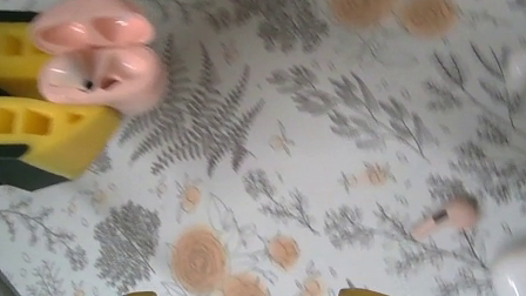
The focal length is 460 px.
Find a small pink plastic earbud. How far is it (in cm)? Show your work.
Pixel: (459, 213)
Endpoints: (423, 220), (478, 210)
Apparent size = sqrt((478 - 423)^2 + (220 - 210)^2) = 56 px
Physical size ≈ 2.7 cm
Depth = focal length * physical size / apparent size = 460 * 2.7 / 56 = 22.2 cm
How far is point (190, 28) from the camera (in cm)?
33.7
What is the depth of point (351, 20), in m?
0.28
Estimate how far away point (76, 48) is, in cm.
18.1
